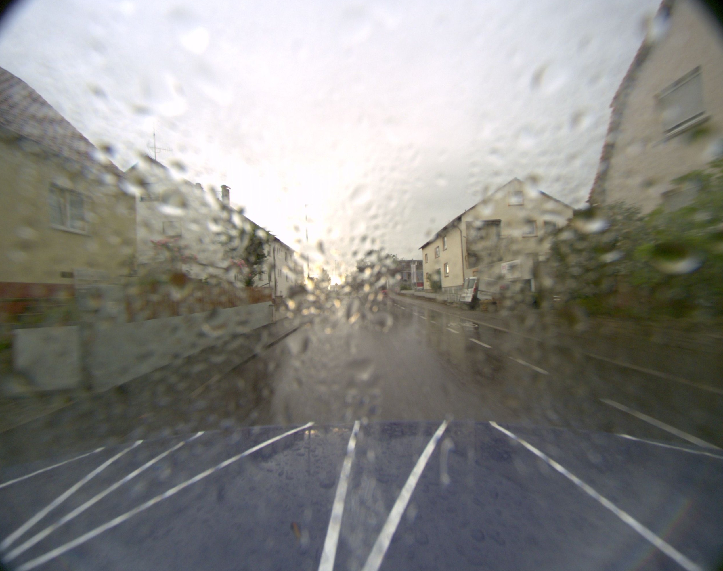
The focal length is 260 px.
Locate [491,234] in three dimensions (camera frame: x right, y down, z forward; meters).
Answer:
(12.49, -4.88, 25.38)

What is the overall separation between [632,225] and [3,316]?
14867 millimetres

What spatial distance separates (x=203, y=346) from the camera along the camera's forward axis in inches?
257

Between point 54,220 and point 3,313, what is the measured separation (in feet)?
12.4

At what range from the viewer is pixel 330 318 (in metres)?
14.1

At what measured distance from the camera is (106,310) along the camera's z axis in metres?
4.09

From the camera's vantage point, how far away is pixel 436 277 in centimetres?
2990

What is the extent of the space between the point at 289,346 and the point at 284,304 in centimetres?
1257

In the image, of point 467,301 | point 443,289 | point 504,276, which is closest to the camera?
point 467,301

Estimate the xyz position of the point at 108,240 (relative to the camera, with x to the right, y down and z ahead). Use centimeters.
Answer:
(-879, -157, 903)

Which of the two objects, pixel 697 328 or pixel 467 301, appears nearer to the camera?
pixel 697 328

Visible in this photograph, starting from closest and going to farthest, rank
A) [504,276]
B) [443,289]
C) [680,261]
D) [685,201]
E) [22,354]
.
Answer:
[22,354], [680,261], [685,201], [504,276], [443,289]

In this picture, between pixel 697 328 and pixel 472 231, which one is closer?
pixel 697 328

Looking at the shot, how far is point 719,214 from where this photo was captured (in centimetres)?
433

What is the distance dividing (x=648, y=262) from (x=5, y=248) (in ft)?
47.7

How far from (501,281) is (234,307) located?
51.2ft

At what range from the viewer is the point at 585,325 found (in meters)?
7.32

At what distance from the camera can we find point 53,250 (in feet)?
24.2

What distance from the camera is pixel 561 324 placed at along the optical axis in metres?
8.19

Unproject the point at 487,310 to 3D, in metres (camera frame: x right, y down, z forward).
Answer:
(6.35, 1.25, 13.22)

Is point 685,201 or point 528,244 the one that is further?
point 528,244

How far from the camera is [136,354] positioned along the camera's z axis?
4.59 m

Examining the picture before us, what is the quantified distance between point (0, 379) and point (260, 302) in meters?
6.83
